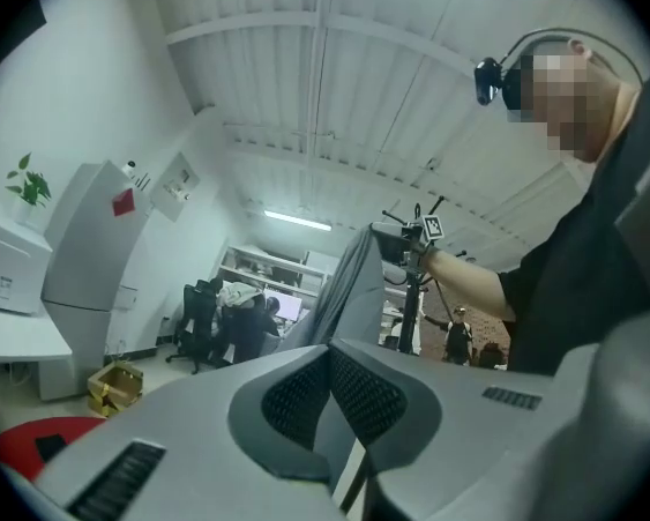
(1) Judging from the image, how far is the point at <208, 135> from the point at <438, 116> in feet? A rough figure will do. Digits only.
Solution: 8
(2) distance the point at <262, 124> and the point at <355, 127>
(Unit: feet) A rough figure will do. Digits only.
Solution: 3
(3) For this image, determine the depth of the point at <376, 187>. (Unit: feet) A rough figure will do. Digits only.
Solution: 6
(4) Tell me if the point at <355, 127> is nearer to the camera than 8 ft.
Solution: yes
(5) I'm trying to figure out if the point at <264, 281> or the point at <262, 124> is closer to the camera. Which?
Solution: point at <262, 124>
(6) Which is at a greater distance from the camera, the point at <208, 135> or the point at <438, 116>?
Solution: point at <208, 135>
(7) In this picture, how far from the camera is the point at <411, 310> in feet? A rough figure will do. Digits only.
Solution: 2
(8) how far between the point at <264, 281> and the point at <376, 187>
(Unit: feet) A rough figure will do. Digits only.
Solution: 7
